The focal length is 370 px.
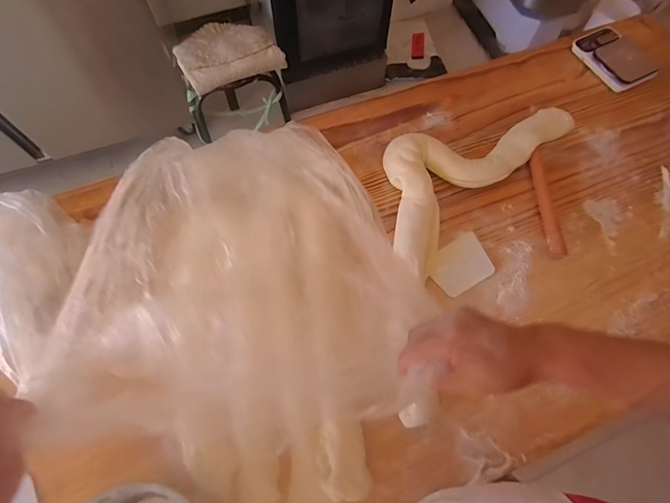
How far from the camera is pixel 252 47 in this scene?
119.3 cm

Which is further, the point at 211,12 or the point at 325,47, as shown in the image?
the point at 211,12

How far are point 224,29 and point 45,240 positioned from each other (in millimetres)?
949

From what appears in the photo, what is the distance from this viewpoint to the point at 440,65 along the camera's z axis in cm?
172.3

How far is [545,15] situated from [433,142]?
3.548 ft

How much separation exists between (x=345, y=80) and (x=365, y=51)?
0.153 m

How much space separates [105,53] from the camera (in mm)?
1684

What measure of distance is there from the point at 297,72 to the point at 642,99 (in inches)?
45.35

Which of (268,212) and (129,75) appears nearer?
(268,212)

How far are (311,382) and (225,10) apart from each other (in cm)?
189.4

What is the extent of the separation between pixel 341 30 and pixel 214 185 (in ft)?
3.604

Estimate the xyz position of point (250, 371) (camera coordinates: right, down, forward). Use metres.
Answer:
(-0.141, 0.201, 0.621)

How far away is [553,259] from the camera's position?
2.290ft

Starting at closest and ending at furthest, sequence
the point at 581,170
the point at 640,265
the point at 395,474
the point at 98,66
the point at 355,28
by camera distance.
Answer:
the point at 395,474 < the point at 640,265 < the point at 581,170 < the point at 355,28 < the point at 98,66

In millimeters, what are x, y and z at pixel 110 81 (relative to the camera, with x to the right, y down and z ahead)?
(-1062, -803, 1744)

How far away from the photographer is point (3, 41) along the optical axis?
144.8 centimetres

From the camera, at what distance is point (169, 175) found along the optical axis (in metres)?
0.434

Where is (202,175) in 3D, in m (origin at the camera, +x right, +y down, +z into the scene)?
(-0.210, -0.120, 0.584)

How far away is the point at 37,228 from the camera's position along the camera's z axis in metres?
0.651

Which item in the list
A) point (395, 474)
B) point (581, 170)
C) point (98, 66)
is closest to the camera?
point (395, 474)

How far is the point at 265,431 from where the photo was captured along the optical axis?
0.596 m

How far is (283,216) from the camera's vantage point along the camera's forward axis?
633 mm
